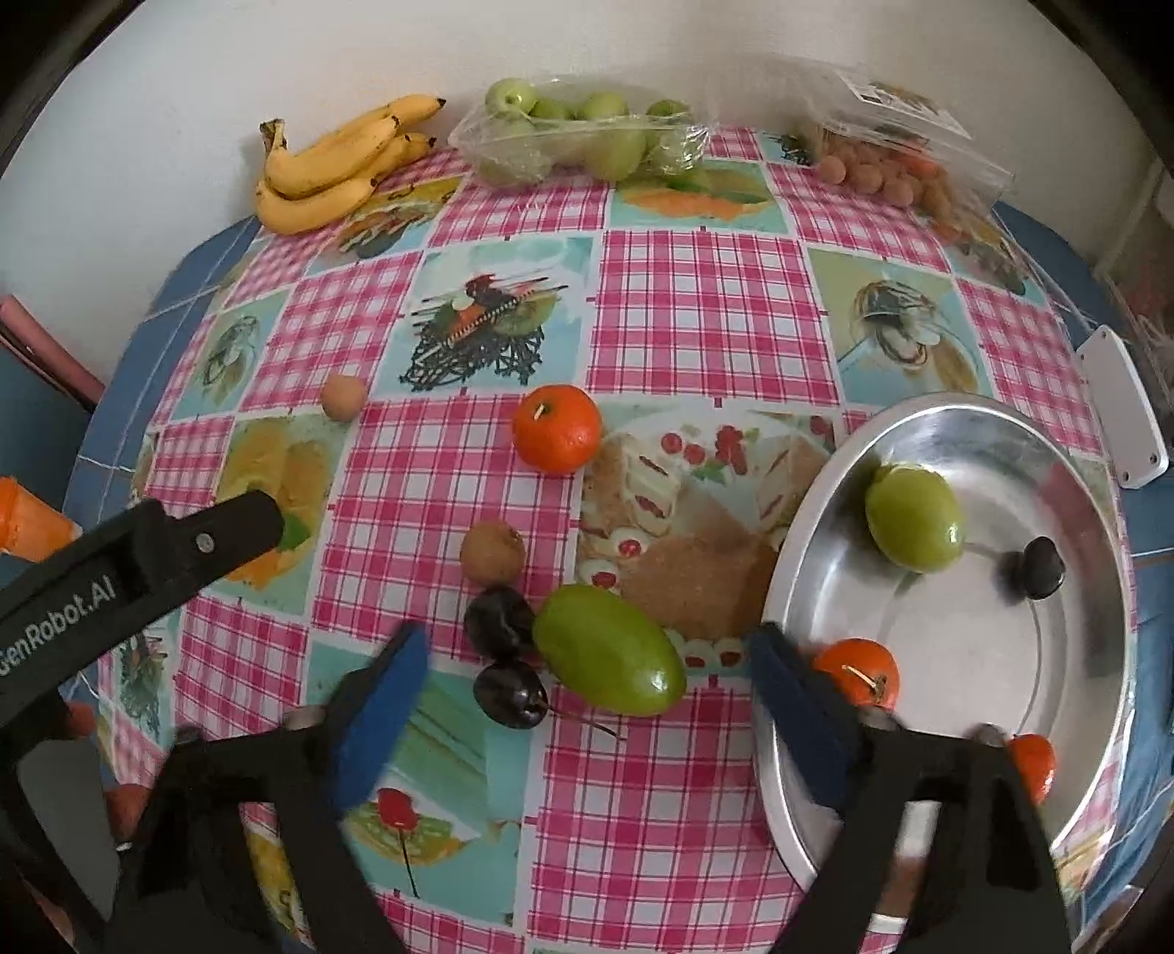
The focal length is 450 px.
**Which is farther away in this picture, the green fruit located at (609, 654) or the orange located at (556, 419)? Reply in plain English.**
Of the green fruit located at (609, 654) and the orange located at (556, 419), the one with the larger depth is the orange.

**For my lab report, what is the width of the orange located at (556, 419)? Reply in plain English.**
The breadth of the orange located at (556, 419) is about 3.6 cm.

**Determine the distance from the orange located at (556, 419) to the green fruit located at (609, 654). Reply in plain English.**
The direct distance between the orange located at (556, 419) and the green fruit located at (609, 654) works out to 9.0 cm.

